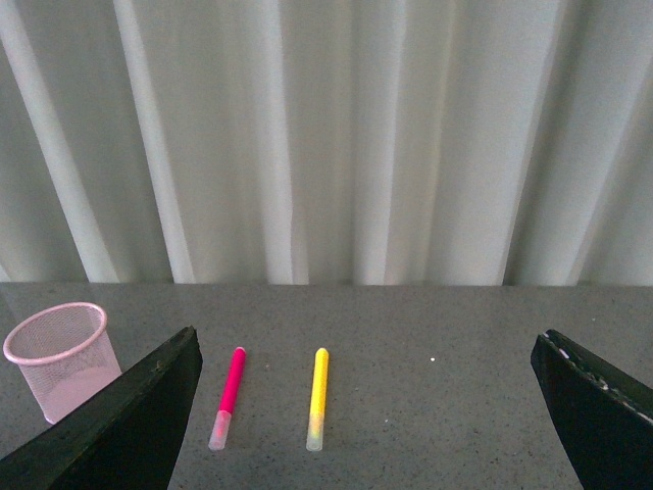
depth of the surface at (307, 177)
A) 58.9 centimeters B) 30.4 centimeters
A)
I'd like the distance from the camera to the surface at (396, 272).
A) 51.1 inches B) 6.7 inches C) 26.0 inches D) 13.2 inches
C)
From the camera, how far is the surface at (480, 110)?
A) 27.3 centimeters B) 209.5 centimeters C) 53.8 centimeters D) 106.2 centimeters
C)
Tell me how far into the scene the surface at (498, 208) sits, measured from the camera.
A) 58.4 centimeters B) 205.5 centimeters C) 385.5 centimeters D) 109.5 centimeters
A)
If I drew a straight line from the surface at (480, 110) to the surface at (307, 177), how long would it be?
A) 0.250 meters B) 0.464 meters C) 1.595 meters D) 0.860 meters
A)
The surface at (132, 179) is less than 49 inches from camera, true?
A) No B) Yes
B)
